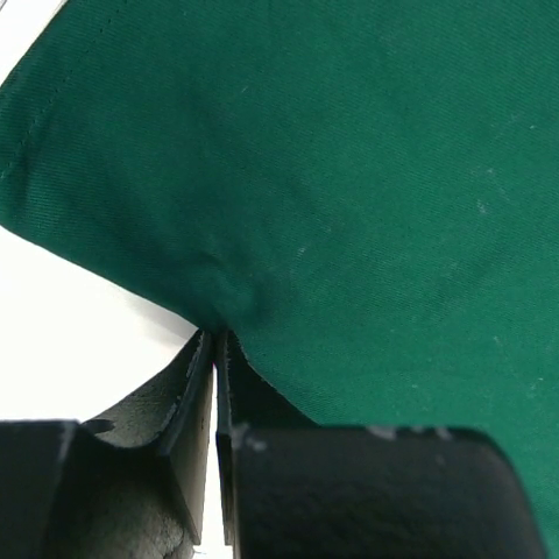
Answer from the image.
### Operator question: is the green cloth at pixel (360,185) to the gripper's left in this view?
no

### Tell me the along-axis distance from the gripper's tips to the green cloth at pixel (360,185). (in m)
approximately 0.034m

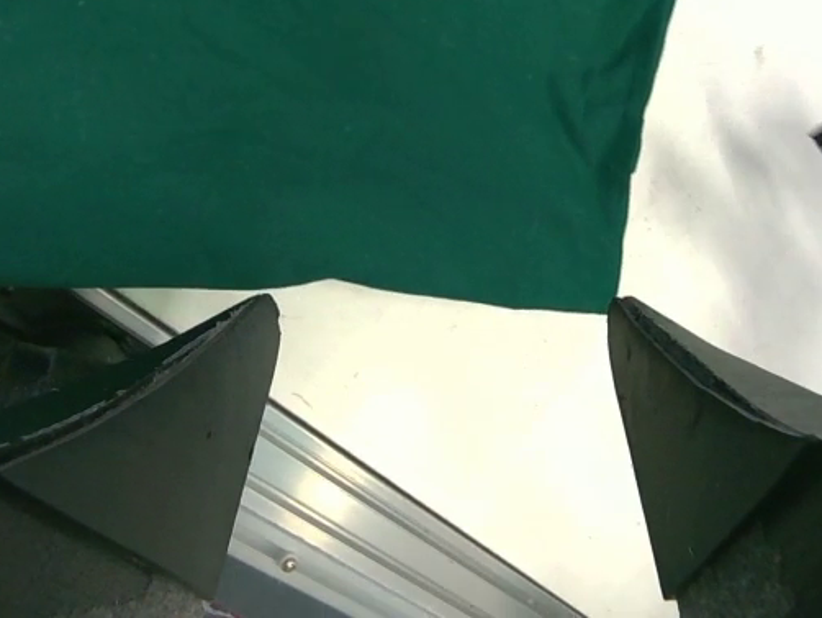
### Operator question: is the green cloth at pixel (252,59) to the gripper's left in this view?
yes

### Tell me the along-axis distance from the gripper's tips to the green cloth at pixel (252,59). (in m)
approximately 0.149m

